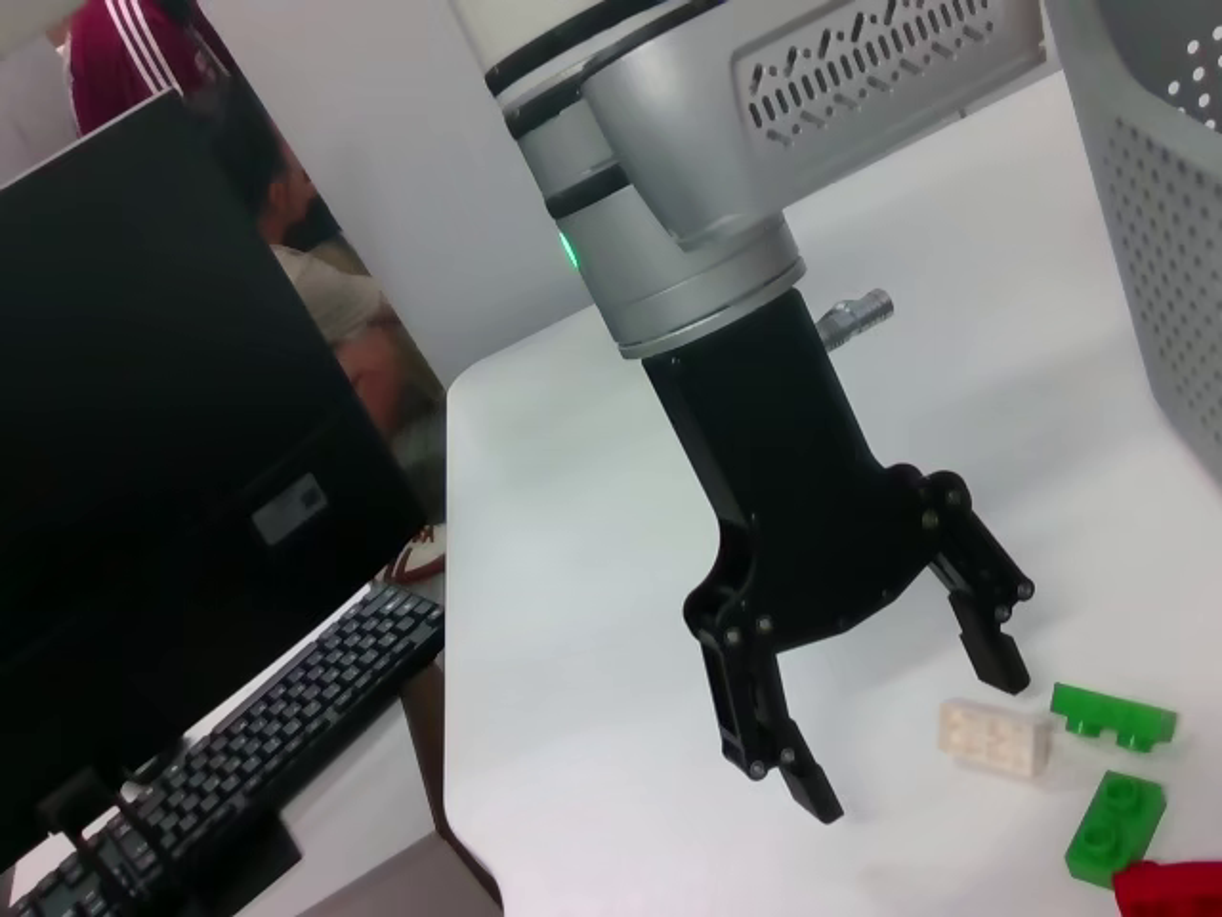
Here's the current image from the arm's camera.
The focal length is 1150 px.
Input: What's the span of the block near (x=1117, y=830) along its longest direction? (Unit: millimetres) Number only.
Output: 32
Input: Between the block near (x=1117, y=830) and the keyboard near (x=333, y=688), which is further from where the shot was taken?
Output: keyboard
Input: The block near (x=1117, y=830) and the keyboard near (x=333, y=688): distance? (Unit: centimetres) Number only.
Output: 65.0
